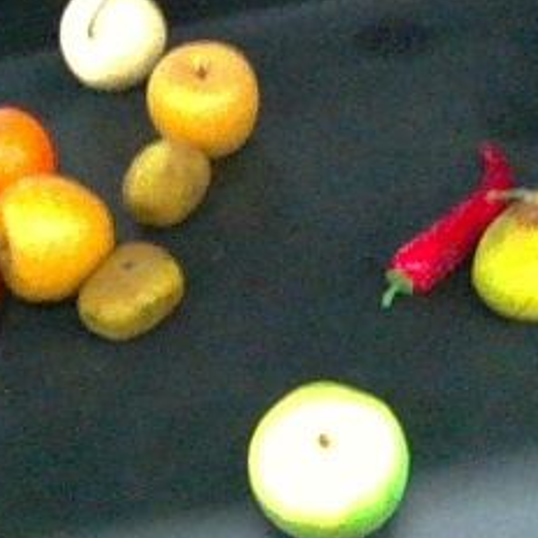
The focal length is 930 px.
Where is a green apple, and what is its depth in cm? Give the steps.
Pixel: (325, 453)
Edges: (251, 438), (403, 489)
Size in the image = √((403 − 251)² + (489 − 438)²) = 160 px
True size ≈ 8.1 cm
Depth = focal length × true size ÷ size in the image = 930 × 8.1 ÷ 160 = 47.1 cm
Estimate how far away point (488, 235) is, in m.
0.57
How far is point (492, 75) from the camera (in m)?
0.74
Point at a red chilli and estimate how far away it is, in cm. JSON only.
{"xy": [451, 240], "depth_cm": 59.6}
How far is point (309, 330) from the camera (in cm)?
59.5
